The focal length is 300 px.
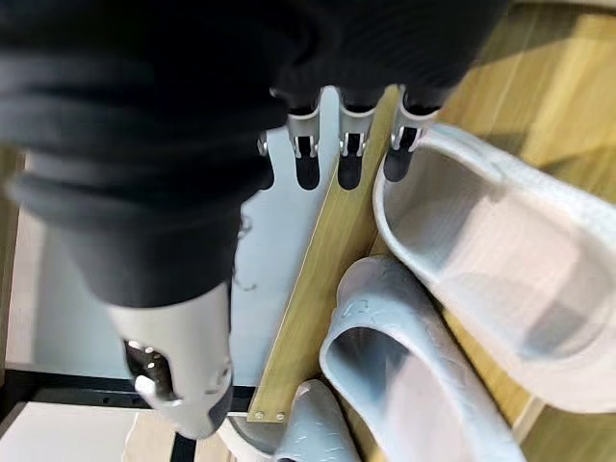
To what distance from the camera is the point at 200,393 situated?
0.259 feet

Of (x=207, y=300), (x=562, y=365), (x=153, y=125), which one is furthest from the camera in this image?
(x=562, y=365)

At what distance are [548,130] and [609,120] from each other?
0.028m

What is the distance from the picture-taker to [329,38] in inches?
2.01

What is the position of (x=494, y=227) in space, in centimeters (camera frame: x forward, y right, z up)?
(15.7, 10.4, 0.8)

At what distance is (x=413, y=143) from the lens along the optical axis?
132mm

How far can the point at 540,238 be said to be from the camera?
0.141 meters

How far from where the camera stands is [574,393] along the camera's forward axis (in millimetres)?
133

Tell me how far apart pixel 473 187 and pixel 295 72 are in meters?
0.147

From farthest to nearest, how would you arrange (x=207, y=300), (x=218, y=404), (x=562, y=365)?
(x=562, y=365)
(x=218, y=404)
(x=207, y=300)

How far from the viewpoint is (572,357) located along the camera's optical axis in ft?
0.428

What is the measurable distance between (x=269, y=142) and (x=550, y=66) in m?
0.208

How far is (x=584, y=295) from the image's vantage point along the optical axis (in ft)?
0.422

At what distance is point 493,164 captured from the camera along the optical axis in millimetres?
157

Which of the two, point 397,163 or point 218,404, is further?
point 397,163

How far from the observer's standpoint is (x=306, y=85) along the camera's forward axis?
63 millimetres

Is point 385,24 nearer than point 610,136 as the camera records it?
Yes

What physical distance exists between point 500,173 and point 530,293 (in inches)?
2.38

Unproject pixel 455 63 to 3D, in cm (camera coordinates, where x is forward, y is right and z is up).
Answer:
(6.3, 3.4, 3.8)

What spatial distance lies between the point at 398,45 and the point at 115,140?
0.167 ft

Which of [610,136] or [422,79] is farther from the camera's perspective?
[610,136]

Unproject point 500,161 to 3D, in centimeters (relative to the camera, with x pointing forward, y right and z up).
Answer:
(15.7, 10.6, 4.3)

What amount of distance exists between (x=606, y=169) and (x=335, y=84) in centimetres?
16.8
